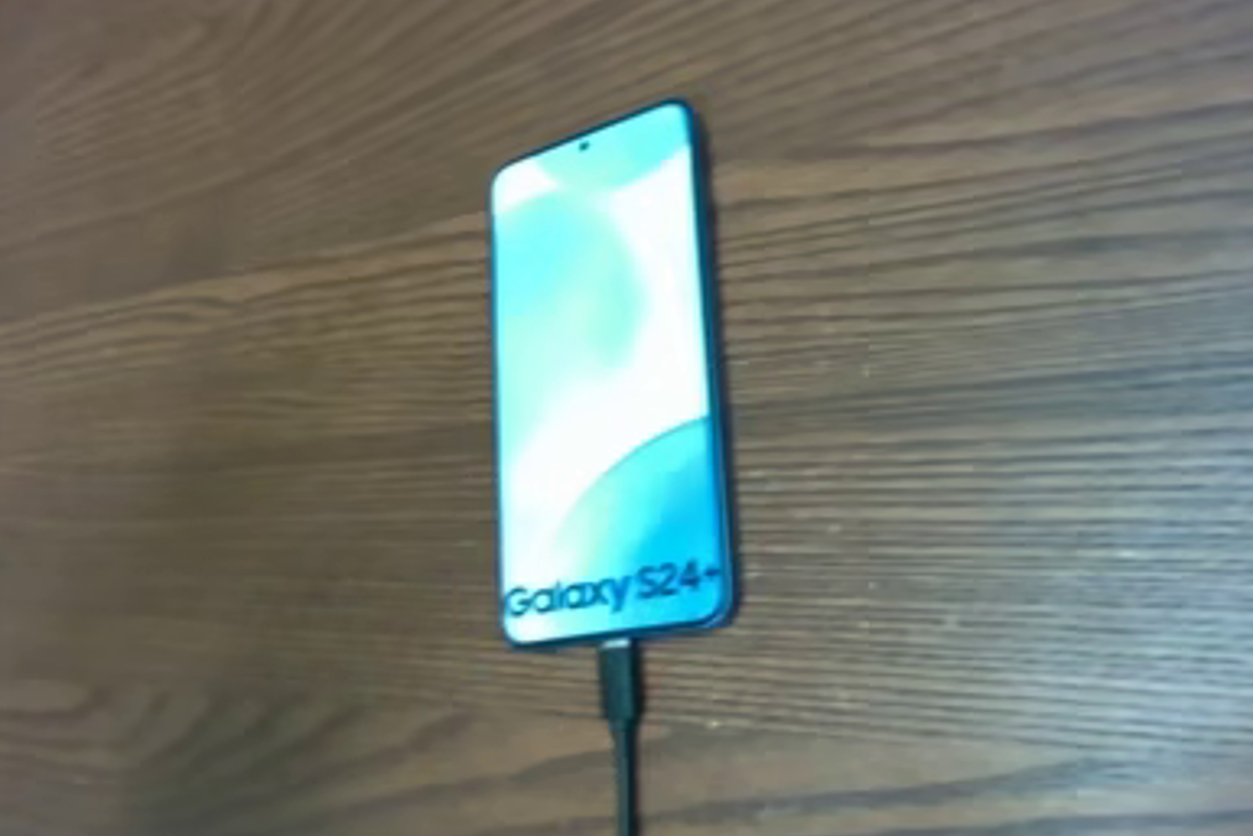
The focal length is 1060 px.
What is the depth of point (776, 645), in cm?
27.9
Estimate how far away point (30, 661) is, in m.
0.437
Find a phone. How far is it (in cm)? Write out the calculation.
Pixel: (613, 509)
Opposite edges: (585, 134), (620, 637)
Apparent span = √((620 - 585)² + (637 - 134)²) = 504 px
Actual span ≈ 15.7 cm
Depth = focal length × actual span / apparent span = 1060 × 15.7 / 504 = 33.0 cm
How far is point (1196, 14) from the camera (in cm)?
25.4
